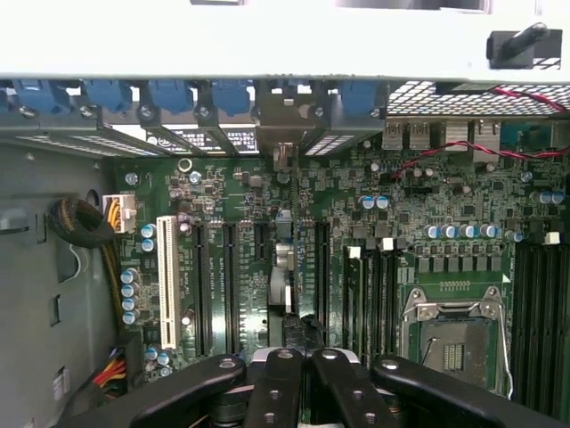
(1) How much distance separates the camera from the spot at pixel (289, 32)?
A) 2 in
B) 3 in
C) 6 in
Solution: B
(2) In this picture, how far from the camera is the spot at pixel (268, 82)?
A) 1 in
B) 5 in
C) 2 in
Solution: B
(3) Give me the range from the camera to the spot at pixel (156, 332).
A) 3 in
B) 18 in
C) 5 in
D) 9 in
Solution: D
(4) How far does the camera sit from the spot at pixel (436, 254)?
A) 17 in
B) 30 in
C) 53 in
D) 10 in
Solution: D
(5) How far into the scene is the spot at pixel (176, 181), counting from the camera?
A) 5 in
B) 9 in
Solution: B
